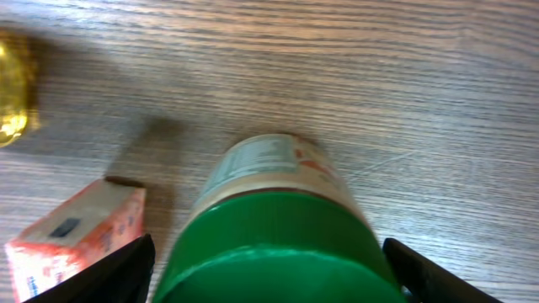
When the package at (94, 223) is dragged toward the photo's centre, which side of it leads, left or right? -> right
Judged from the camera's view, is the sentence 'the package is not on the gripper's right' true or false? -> true
